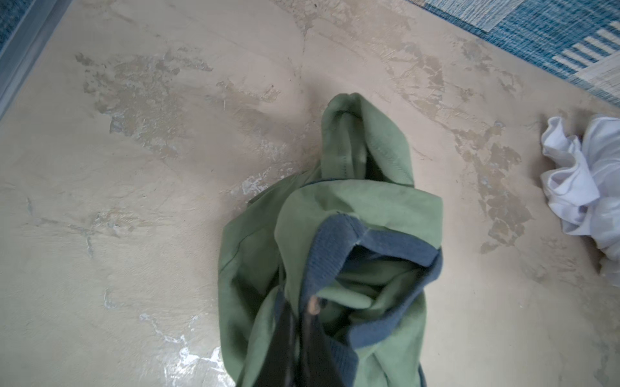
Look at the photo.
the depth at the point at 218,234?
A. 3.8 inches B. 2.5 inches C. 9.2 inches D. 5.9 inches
C
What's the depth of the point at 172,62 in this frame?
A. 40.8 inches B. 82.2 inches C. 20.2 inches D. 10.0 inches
D
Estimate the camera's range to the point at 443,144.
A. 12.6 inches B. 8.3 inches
A
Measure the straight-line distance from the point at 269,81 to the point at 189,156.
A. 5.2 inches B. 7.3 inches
A
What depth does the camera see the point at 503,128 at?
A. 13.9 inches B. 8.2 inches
A
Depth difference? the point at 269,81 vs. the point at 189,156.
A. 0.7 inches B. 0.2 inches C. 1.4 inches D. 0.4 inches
C
